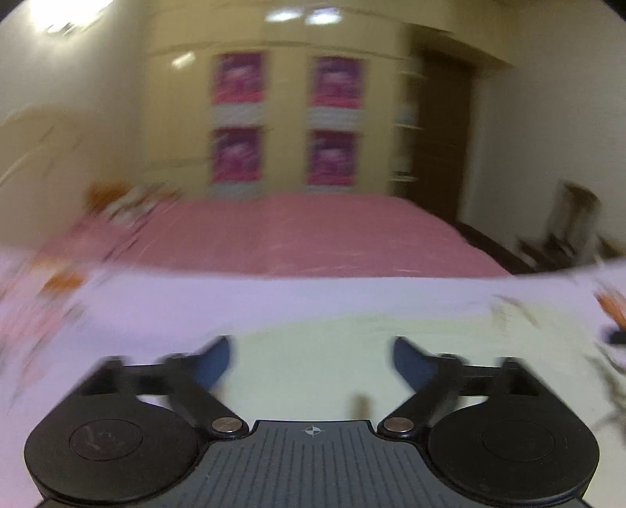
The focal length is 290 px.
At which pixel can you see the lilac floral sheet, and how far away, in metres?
(157, 305), 0.228 metres

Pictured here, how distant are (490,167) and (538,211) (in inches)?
33.18

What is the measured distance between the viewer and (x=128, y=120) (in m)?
1.585

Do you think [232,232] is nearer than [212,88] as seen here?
Yes

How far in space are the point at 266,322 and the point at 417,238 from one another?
3.732 feet

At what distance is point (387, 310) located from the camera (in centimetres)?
25.7

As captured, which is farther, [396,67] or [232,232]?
[396,67]

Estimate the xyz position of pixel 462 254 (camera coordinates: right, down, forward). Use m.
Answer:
(0.631, -0.071, 1.129)

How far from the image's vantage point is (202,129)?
6.430 feet

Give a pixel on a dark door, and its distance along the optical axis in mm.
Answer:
(442,137), 2715 mm

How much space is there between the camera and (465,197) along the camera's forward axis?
311.4 centimetres

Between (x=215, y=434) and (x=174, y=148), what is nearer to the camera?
(x=215, y=434)

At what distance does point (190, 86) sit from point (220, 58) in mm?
315

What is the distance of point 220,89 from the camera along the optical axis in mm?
1836

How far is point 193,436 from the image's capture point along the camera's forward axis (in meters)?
0.054

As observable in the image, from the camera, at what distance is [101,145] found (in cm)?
127.3

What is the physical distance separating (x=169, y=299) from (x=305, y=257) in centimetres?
74.7

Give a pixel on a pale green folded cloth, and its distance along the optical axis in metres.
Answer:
(313, 375), 0.184 metres

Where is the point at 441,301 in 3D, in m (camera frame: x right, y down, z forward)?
(0.130, 0.031, 0.276)

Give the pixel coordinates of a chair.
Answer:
[575, 219]

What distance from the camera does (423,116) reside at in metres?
2.572
